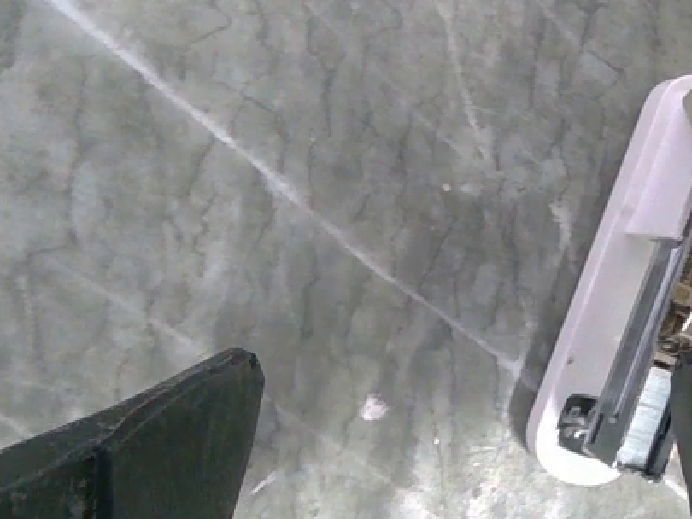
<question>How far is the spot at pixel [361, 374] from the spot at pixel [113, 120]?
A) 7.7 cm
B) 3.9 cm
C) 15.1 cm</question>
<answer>A</answer>
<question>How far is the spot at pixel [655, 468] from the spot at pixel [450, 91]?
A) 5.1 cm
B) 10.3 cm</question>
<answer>B</answer>
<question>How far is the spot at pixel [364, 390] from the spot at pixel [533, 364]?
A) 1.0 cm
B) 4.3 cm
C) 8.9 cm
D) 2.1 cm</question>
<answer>B</answer>
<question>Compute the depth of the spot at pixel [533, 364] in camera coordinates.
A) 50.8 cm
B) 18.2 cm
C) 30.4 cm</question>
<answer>B</answer>
